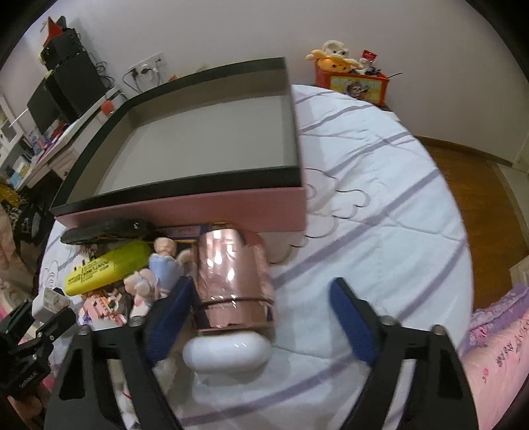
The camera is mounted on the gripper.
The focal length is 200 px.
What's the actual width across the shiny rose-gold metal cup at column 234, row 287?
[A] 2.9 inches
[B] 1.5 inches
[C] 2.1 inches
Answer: [B]
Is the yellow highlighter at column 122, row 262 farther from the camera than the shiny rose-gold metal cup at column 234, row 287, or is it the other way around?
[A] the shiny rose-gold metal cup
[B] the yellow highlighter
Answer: [B]
